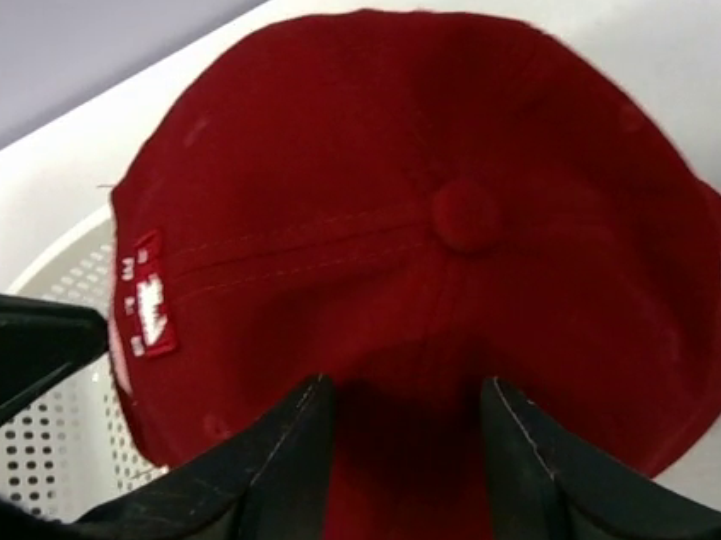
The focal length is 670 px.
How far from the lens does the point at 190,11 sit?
0.565m

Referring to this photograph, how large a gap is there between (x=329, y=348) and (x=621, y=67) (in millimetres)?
293

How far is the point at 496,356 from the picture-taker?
5.95 inches

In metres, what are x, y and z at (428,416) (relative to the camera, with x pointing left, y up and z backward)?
(-0.016, -0.033, -0.151)

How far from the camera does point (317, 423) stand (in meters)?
0.121

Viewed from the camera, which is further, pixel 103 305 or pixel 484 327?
pixel 103 305

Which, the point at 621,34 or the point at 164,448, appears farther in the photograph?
the point at 621,34

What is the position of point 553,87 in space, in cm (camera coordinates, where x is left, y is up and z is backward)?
(-5.0, 4.7, -17.2)

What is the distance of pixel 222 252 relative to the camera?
0.162m

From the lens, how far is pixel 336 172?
0.528 feet

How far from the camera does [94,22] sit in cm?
57.2

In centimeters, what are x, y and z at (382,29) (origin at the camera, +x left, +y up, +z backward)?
(-0.6, 6.0, -17.1)

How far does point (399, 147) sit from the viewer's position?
0.523 ft

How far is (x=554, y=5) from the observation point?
1.313 ft

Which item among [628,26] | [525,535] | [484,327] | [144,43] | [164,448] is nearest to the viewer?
[525,535]

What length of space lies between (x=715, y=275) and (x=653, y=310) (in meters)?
0.024

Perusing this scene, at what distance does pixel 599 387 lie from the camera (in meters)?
0.154

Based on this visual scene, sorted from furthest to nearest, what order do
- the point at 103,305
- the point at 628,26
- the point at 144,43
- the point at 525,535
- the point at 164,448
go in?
the point at 144,43, the point at 103,305, the point at 628,26, the point at 164,448, the point at 525,535

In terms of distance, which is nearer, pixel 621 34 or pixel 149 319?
pixel 149 319

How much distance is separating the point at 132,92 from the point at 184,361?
523 millimetres

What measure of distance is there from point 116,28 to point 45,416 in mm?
322

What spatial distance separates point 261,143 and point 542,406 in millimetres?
92

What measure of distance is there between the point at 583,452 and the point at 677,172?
10.9 centimetres
